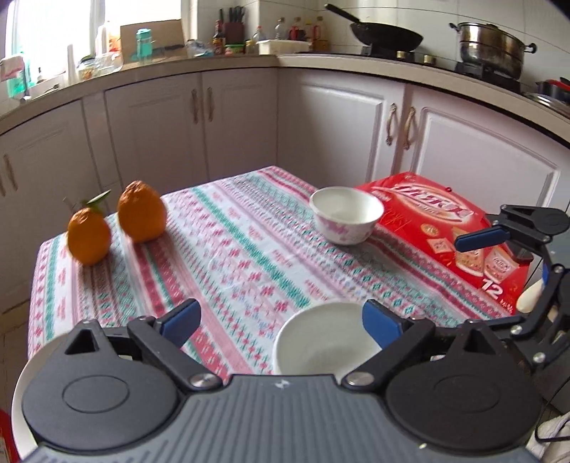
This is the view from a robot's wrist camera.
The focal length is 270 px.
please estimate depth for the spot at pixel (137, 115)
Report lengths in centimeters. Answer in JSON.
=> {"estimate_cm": 78.3}
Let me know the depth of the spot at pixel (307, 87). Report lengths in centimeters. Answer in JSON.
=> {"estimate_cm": 95.5}
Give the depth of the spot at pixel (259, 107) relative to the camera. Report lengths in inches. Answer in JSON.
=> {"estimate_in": 43.0}
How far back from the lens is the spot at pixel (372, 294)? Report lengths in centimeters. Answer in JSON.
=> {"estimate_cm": 31.0}
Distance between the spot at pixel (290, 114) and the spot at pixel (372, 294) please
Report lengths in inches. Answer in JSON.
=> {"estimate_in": 40.0}
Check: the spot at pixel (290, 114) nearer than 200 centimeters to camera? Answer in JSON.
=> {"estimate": true}
